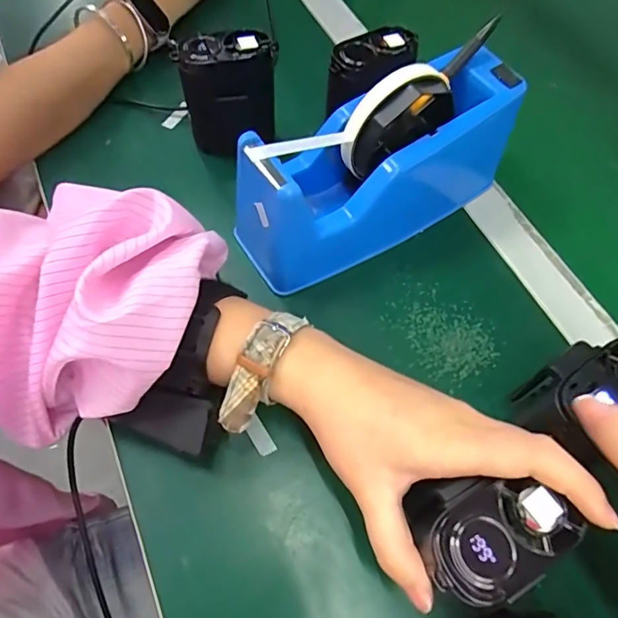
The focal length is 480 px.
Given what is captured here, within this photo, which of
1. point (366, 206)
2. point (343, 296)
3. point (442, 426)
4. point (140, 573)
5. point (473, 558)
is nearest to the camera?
point (473, 558)

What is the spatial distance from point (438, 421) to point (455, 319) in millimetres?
129

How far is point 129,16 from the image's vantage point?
421mm

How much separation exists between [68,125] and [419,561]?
399mm

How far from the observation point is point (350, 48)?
348 millimetres

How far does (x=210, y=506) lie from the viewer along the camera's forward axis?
29.9 cm

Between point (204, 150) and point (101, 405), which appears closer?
point (101, 405)

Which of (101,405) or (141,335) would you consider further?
(101,405)

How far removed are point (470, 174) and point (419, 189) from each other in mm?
55

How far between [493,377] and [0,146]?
385mm

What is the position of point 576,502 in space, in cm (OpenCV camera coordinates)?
(10.8, 7.8, 19.4)

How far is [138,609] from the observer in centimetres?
37.3

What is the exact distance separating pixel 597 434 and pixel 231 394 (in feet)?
0.547

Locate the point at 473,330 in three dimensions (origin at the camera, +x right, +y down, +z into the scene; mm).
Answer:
(114, 15, 332)

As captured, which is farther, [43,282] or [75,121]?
[75,121]

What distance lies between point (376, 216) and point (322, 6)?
593mm

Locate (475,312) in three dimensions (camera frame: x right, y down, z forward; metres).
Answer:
(0.117, 0.003, 0.338)

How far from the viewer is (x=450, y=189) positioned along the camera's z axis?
1.176 ft

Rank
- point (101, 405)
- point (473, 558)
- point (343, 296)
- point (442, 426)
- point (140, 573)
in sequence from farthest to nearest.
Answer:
point (140, 573) → point (343, 296) → point (101, 405) → point (442, 426) → point (473, 558)

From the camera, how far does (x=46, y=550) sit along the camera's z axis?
393 millimetres

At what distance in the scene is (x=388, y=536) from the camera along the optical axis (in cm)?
21.4

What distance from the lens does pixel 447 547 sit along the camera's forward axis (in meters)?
0.195

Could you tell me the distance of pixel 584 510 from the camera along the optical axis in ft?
0.632
